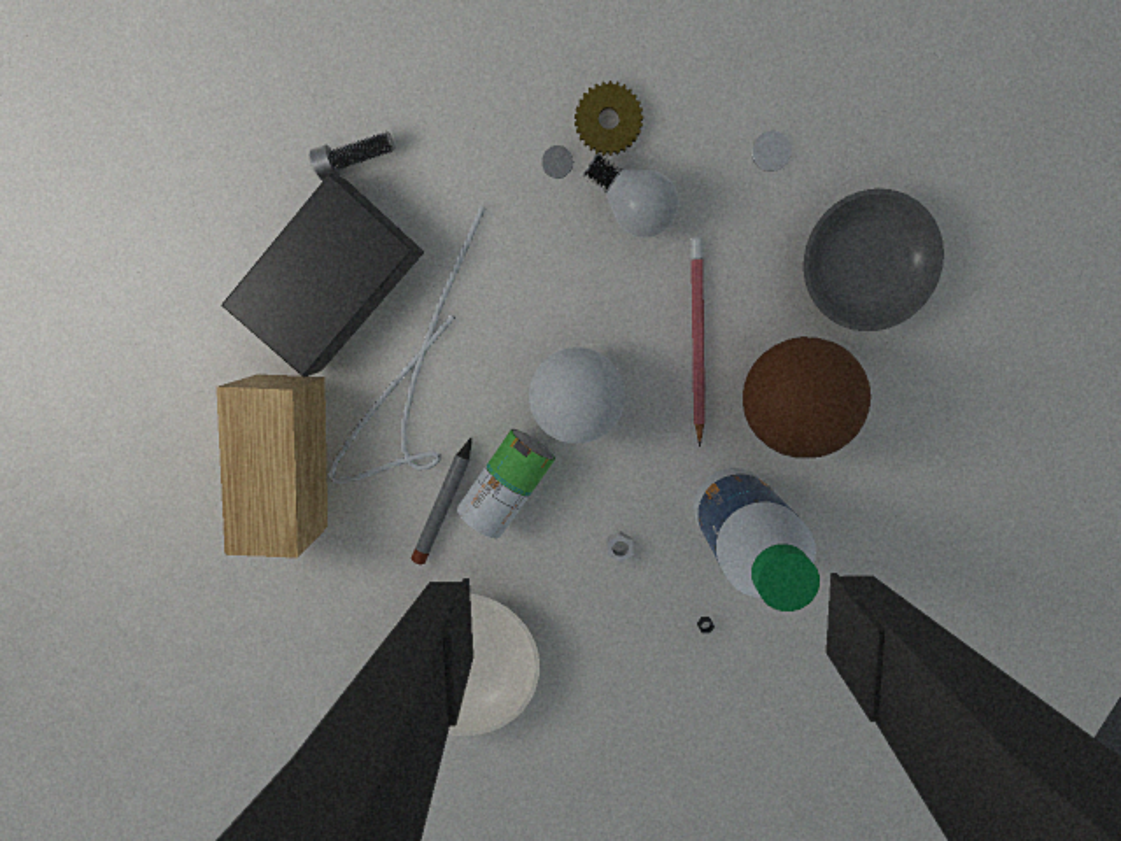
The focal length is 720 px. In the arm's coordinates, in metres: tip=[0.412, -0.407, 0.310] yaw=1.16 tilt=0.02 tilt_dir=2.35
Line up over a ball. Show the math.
Ball: at (577, 395)
Going straight down, the gripper lands at: (595, 392)
Offset right in the image ~ -0.009 m
Offset up in the image ~ -0.001 m
Image right, in the arm's axes = (cos(yaw), sin(yaw)) = (cos(1.16), sin(1.16)) = (0.399, 0.917)
Image up, in the arm's axes = (-sin(yaw), cos(yaw)) = (-0.917, 0.399)
Move = offset right * image right + offset up * image up = -0.009 * (0.399, 0.917) + (-0.001) * (-0.917, 0.399) = (-0.003, -0.009) m
New position = tip + move = (0.412, -0.407) + (-0.003, -0.009) = (0.409, -0.416) m
Length of the move = sqrt((-0.003)**2 + (-0.009)**2) = 0.009 m
Already lined up (within 0.02 m)? 0.009 < 0.02, so yes
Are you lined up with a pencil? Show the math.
Pencil: at (697, 335)
Going straight down, the gripper lands at: (595, 392)
Offset right in the image ~ 0.065 m
Offset up in the image ~ 0.027 m
Image right, in the arm's axes = (cos(yaw), sin(yaw)) = (cos(1.16), sin(1.16)) = (0.399, 0.917)
Image up, in the arm's axes = (-sin(yaw), cos(yaw)) = (-0.917, 0.399)
Move = offset right * image right + offset up * image up = 0.065 * (0.399, 0.917) + 0.027 * (-0.917, 0.399) = (0.001, 0.070) m
New position = tip + move = (0.412, -0.407) + (0.001, 0.070) = (0.413, -0.337) m
Length of the move = sqrt(0.001**2 + 0.070**2) = 0.070 m
Lined up (within 0.02 m)? 0.070 >= 0.02, so no
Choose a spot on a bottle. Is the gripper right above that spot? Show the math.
Bottle: at (757, 538)
Going straight down, the gripper lands at: (595, 392)
Offset right in the image ~ 0.081 m
Offset up in the image ~ -0.070 m
Image right, in the arm's axes = (cos(yaw), sin(yaw)) = (cos(1.16), sin(1.16)) = (0.399, 0.917)
Image up, in the arm's axes = (-sin(yaw), cos(yaw)) = (-0.917, 0.399)
Move = offset right * image right + offset up * image up = 0.081 * (0.399, 0.917) + (-0.070) * (-0.917, 0.399) = (0.097, 0.046) m
New position = tip + move = (0.412, -0.407) + (0.097, 0.046) = (0.509, -0.361) m
Length of the move = sqrt(0.097**2 + 0.046**2) = 0.107 m
Lined up (within 0.02 m)? 0.107 >= 0.02, so no
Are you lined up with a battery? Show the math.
Battery: at (505, 484)
Going straight down, the gripper lands at: (595, 392)
Offset right in the image ~ -0.053 m
Offset up in the image ~ -0.058 m
Image right, in the arm's axes = (cos(yaw), sin(yaw)) = (cos(1.16), sin(1.16)) = (0.399, 0.917)
Image up, in the arm's axes = (-sin(yaw), cos(yaw)) = (-0.917, 0.399)
Move = offset right * image right + offset up * image up = -0.053 * (0.399, 0.917) + (-0.058) * (-0.917, 0.399) = (0.032, -0.072) m
New position = tip + move = (0.412, -0.407) + (0.032, -0.072) = (0.444, -0.479) m
Length of the move = sqrt(0.032**2 + (-0.072)**2) = 0.079 m
Lined up (within 0.02 m)? 0.079 >= 0.02, so no
